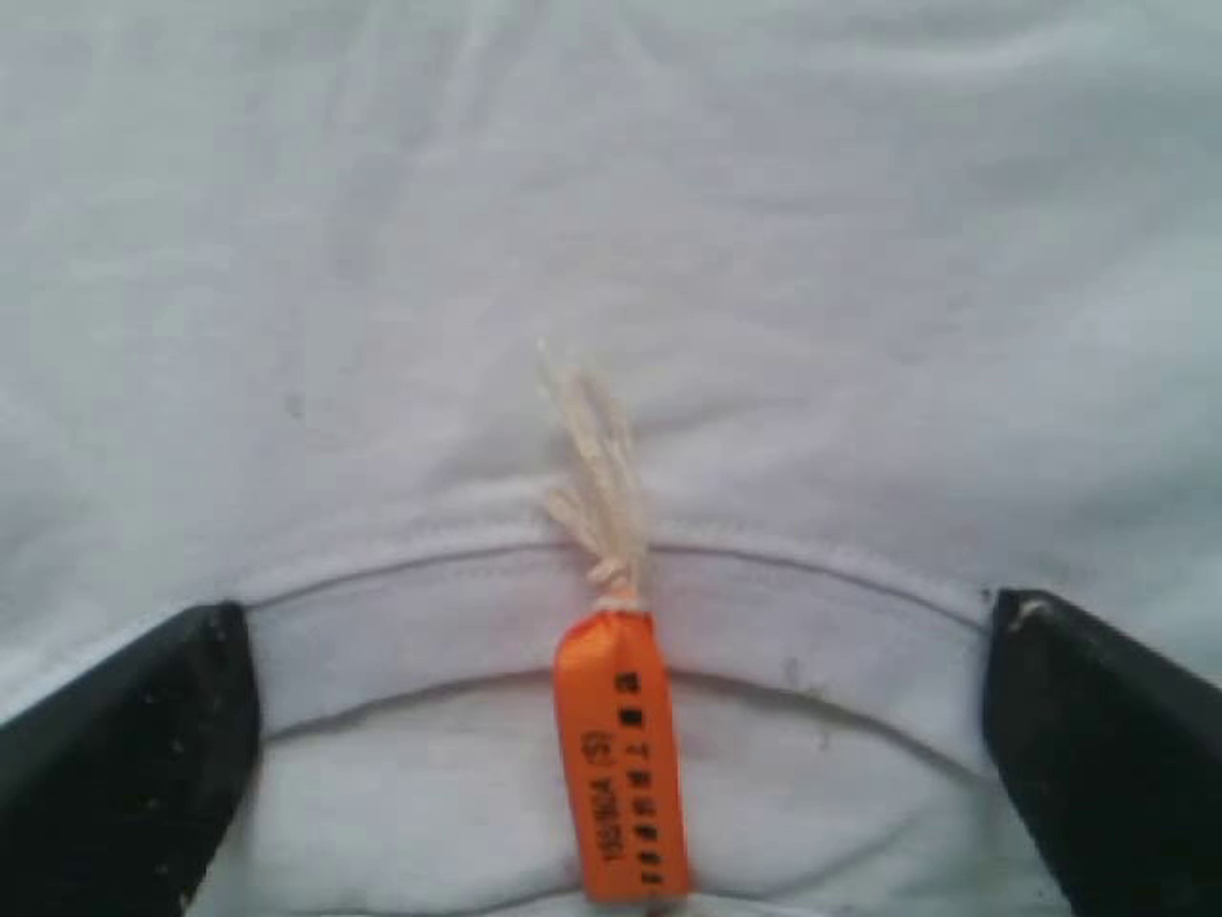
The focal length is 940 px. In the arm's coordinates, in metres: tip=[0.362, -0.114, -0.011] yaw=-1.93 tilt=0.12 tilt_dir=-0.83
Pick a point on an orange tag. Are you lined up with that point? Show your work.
Orange tag: pixel (613, 688)
Spot straight below the gripper: (620, 667)
Error right in the image ~ -0.002 m
Error up in the image ~ 0.002 m
Image right, in the arm's axes = (cos(yaw), sin(yaw)) = (cos(-1.93), sin(-1.93)) = (-0.352, -0.936)
Image up, in the arm's axes = (-sin(yaw), cos(yaw)) = (0.936, -0.352)
Move = error right * image right + error up * image up = -0.002 * (-0.352, -0.936) + 0.002 * (0.936, -0.352) = (0.003, 0.001) m
Target = tip + move = (0.362, -0.114) + (0.003, 0.001) = (0.365, -0.113) m
Length of the move = sqrt(0.003**2 + 0.001**2) = 0.003 m
Lined up (within 0.02 m)? 0.003 < 0.02, so yes
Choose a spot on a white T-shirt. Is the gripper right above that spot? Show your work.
White T-shirt: pixel (881, 253)
Spot straight below the gripper: (620, 667)
Error right in the image ~ 0.032 m
Error up in the image ~ 0.052 m
Image right, in the arm's axes = (cos(yaw), sin(yaw)) = (cos(-1.93), sin(-1.93)) = (-0.352, -0.936)
Image up, in the arm's axes = (-sin(yaw), cos(yaw)) = (0.936, -0.352)
Move = error right * image right + error up * image up = 0.032 * (-0.352, -0.936) + 0.052 * (0.936, -0.352) = (0.037, -0.048) m
Target = tip + move = (0.362, -0.114) + (0.037, -0.048) = (0.399, -0.162) m
Length of the move = sqrt(0.037**2 + (-0.048)**2) = 0.061 m
Lined up (within 0.02 m)? 0.061 >= 0.02, so no
